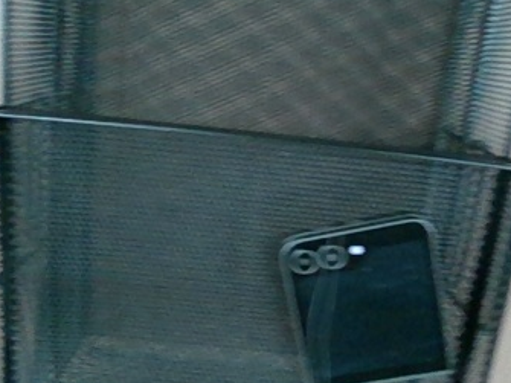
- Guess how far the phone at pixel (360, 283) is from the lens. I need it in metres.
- Roughly 0.28 metres
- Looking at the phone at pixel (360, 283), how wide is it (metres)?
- Roughly 0.07 metres
